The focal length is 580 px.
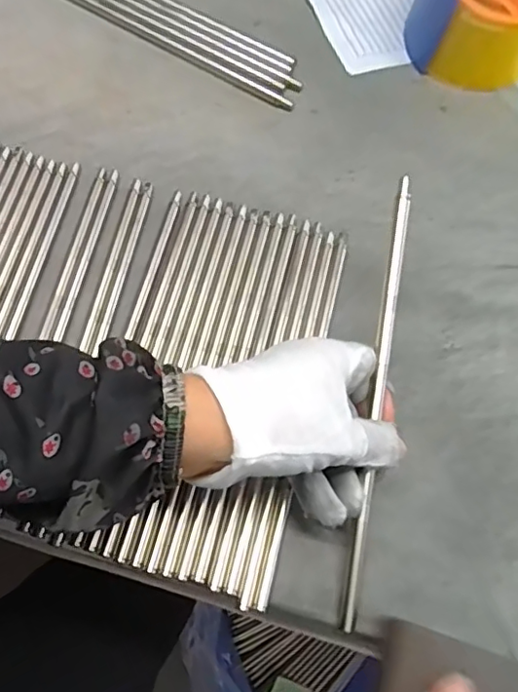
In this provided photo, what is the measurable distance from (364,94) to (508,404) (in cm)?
23.8

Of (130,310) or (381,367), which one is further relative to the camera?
(130,310)

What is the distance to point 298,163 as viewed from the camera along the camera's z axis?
40.0 centimetres

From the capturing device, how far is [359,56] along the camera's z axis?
18.06 inches

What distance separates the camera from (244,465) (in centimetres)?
22.8

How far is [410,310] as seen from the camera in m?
0.37

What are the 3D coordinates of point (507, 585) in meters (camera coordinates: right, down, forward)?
(0.121, 0.121, 0.303)

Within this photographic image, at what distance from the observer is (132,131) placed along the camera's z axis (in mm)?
398

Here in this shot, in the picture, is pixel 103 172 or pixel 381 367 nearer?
pixel 381 367

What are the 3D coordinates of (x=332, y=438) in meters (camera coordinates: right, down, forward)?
(0.029, 0.040, 0.251)

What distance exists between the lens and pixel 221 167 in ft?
1.28

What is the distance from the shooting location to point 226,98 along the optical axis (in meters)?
0.42

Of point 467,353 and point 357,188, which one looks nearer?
point 467,353

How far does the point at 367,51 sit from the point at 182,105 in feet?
0.48

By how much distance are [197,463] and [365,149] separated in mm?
269

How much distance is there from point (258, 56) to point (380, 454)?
30.6 centimetres

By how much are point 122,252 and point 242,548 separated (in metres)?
0.19

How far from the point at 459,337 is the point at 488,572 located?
0.13m

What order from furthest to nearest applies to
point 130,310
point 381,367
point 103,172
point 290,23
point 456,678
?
point 290,23, point 103,172, point 130,310, point 381,367, point 456,678

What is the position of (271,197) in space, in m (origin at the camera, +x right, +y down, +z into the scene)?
(0.004, -0.092, 0.385)

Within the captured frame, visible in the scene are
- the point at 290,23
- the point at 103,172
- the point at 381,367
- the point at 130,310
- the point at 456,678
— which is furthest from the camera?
the point at 290,23

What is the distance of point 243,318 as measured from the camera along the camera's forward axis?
13.48 inches

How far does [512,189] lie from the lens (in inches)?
16.57
